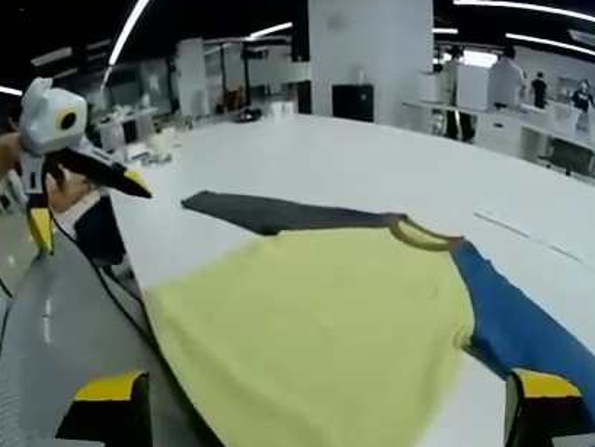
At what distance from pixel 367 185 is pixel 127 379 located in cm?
65.7

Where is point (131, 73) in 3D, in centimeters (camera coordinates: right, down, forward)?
(-333.4, -298.5, 495.4)

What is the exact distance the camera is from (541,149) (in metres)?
2.229

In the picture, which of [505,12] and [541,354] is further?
[505,12]

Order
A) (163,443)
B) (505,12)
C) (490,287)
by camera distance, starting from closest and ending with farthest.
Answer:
1. (163,443)
2. (490,287)
3. (505,12)

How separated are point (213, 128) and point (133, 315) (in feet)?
4.700

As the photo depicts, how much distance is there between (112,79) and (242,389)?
261.48 inches

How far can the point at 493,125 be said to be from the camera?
1.972 meters

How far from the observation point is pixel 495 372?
0.238 m

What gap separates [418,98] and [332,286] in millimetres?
2720

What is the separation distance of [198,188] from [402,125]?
2.803 meters

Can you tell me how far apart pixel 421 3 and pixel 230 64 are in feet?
12.940

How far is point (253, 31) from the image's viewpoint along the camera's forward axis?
5378 mm

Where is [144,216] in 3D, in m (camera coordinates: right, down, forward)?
(-0.351, -0.021, 0.647)

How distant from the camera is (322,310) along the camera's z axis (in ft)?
1.150

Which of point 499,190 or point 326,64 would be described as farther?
point 326,64

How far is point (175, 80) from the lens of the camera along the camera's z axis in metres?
5.329

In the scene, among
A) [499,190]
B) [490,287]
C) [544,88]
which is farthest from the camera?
[544,88]

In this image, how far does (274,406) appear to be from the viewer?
0.791 feet

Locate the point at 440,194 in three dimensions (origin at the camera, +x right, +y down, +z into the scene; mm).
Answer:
(314, -68, 631)

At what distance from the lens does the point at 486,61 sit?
380.2 cm

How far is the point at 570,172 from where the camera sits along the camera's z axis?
7.002ft

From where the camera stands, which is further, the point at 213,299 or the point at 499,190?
the point at 499,190
